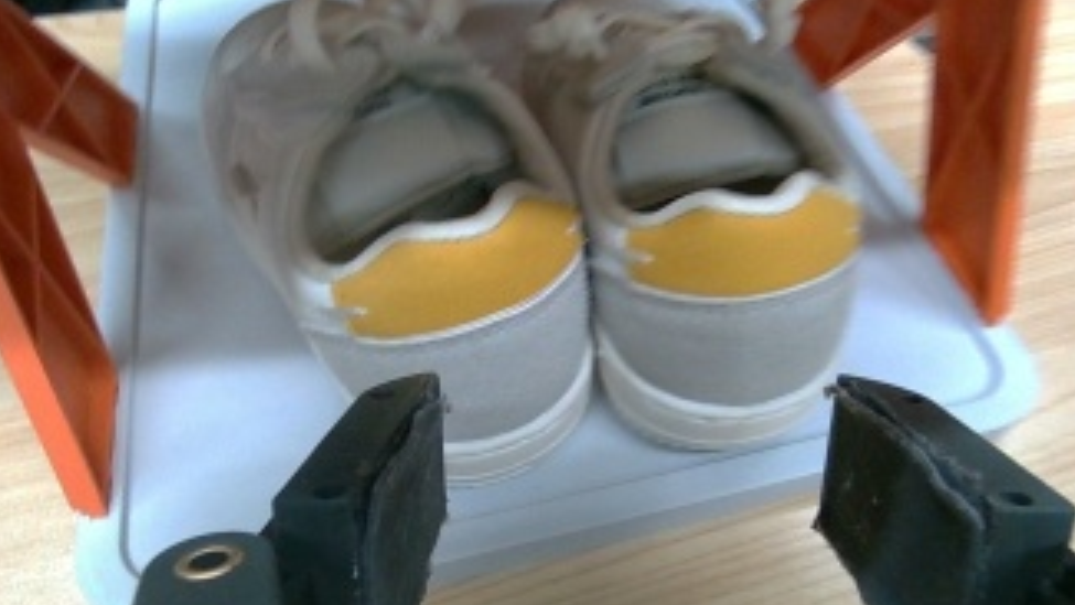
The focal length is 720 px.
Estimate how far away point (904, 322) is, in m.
0.20
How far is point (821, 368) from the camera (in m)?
0.16
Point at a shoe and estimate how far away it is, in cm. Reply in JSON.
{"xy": [391, 180], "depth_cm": 14.1}
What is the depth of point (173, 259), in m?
0.21
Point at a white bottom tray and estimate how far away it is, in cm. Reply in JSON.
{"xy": [233, 404], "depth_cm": 18.2}
